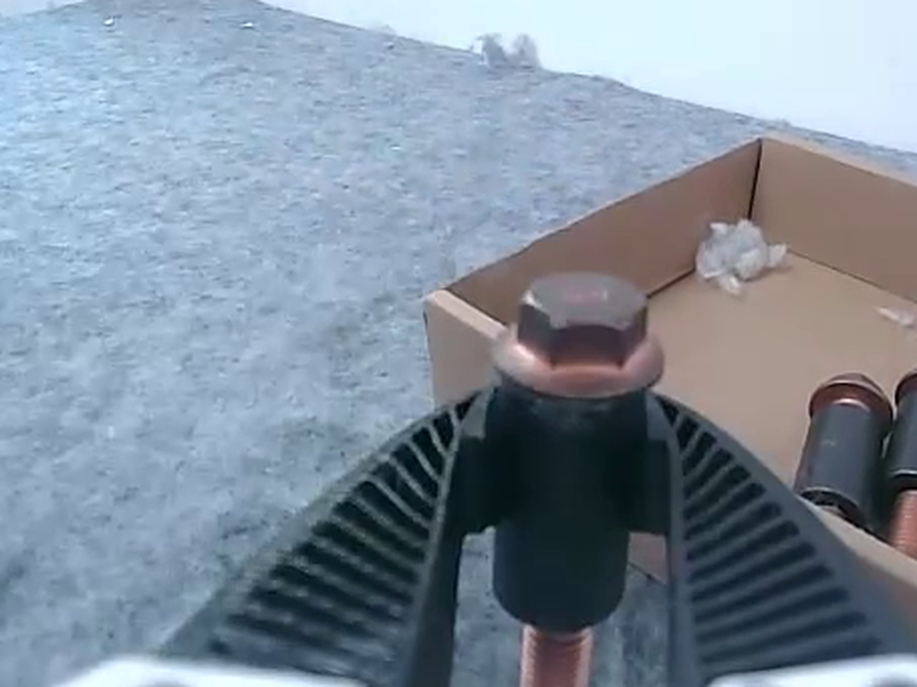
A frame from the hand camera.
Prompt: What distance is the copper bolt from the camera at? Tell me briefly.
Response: 111 millimeters or so.

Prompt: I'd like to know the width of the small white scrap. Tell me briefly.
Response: Around 23 millimeters, I'd say.

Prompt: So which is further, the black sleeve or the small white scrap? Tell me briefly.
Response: The more distant is the small white scrap.

